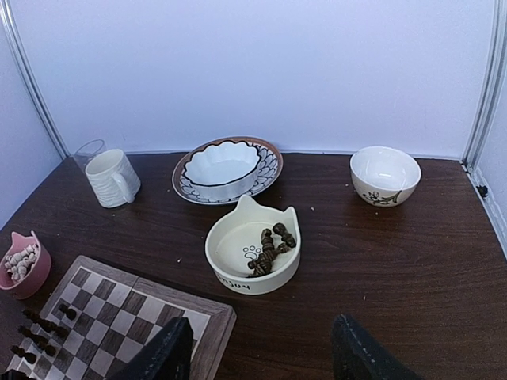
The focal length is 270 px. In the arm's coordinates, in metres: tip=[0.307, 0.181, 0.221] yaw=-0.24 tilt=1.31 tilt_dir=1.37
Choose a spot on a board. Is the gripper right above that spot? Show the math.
Board: pixel (212, 319)
Going straight down, the gripper lands: below the picture
Error right in the picture ≈ -0.083 m
Error up in the picture ≈ 0.087 m
Picture right, in the arm's axes = (cos(yaw), sin(yaw)) = (cos(-0.24), sin(-0.24)) = (0.971, -0.238)
Picture up, in the arm's axes = (-sin(yaw), cos(yaw)) = (0.238, 0.971)
Move = error right × picture right + error up × picture up = -0.083 × (0.971, -0.238) + 0.087 × (0.238, 0.971) = (-0.060, 0.104) m
Goal = tip + move = (0.307, 0.181) + (-0.060, 0.104) = (0.247, 0.285) m
Distance to move = √((-0.060)² + 0.104²) = 0.120 m
Lined up (within 0.02 m)? 0.120 ≥ 0.02, so no
